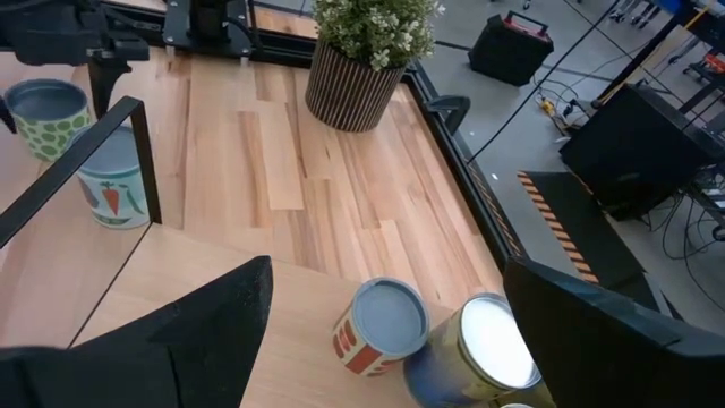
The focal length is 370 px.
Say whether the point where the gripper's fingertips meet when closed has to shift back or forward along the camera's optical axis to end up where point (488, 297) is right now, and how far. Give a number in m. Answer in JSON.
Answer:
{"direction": "forward", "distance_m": 0.170}

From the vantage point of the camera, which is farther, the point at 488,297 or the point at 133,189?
the point at 133,189

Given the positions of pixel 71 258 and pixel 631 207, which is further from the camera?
pixel 631 207

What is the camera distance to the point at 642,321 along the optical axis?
0.067 metres

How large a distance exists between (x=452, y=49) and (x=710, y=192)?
6.338 feet

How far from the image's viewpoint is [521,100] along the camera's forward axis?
9.079 ft

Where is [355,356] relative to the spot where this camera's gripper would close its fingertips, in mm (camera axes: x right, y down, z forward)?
(-14, 100, 181)

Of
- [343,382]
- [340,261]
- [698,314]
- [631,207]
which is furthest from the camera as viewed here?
[631,207]

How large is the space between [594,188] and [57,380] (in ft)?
8.551

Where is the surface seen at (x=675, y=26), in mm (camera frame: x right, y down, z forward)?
(1917, -1093, 2211)

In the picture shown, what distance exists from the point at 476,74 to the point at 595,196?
1.245 m

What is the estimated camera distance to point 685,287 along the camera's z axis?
6.447ft

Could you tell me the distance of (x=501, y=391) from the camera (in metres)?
0.243

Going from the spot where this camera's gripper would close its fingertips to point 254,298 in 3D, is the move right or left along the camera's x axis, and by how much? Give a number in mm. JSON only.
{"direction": "left", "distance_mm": 36}

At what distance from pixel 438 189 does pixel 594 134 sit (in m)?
2.146

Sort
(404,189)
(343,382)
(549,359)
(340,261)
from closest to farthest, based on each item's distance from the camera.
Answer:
(549,359)
(343,382)
(340,261)
(404,189)

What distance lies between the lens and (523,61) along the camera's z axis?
271.6 centimetres

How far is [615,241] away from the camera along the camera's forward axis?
2.015 metres

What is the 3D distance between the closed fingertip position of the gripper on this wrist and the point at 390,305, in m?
0.200

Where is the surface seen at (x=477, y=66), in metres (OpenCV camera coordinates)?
(0.897, -1.071, 2.791)

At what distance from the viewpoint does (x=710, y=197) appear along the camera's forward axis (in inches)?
80.05

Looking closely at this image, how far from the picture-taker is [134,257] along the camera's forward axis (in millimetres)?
309

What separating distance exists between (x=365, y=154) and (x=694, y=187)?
7.872 feet

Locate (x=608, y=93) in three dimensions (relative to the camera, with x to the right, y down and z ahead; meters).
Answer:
(1.812, -0.824, 2.647)

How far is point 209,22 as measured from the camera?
55.3cm

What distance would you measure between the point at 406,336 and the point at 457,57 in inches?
117.16

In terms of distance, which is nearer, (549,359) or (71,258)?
(549,359)
